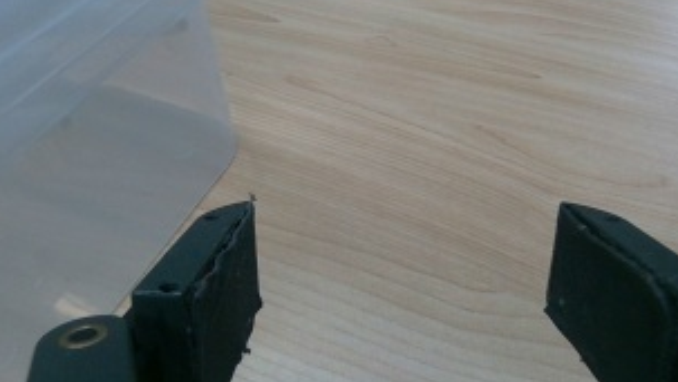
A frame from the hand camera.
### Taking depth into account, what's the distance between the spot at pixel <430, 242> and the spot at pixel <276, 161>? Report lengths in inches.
3.5

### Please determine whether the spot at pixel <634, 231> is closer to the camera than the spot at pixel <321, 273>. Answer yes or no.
yes

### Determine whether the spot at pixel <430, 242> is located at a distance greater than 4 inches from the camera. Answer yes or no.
yes

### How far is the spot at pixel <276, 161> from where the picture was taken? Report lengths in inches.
9.9

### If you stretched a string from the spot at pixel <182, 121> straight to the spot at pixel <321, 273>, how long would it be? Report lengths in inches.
3.4

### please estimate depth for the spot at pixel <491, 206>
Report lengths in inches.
8.9

